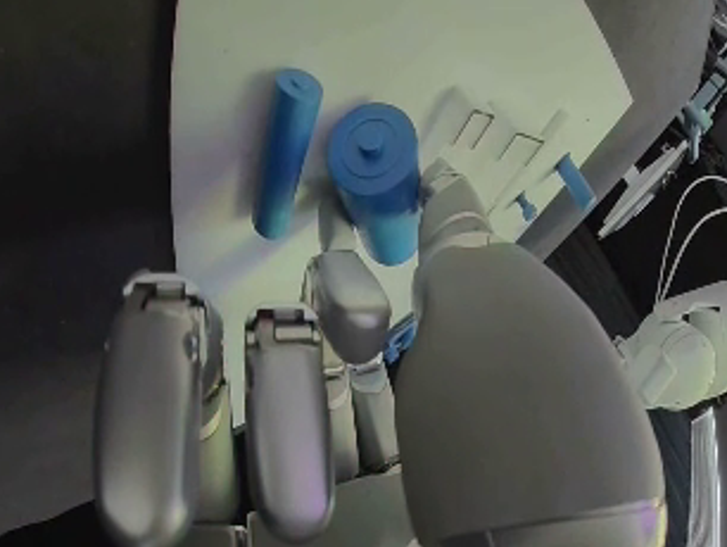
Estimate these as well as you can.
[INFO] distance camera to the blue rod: 0.09m
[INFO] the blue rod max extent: 0.05m
